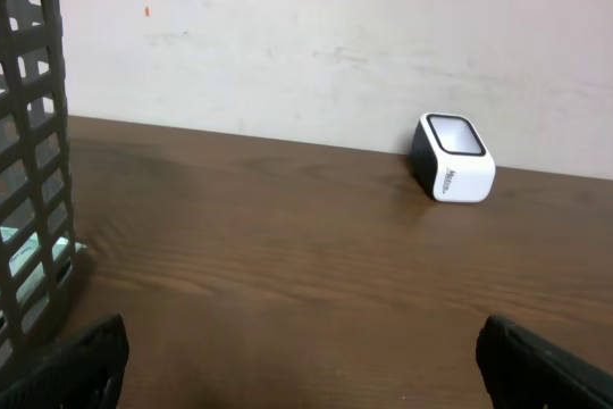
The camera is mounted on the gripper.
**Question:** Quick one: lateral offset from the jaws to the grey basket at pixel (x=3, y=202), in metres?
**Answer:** left by 0.138 metres

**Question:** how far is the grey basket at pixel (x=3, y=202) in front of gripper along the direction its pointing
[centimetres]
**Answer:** approx. 8.3 centimetres

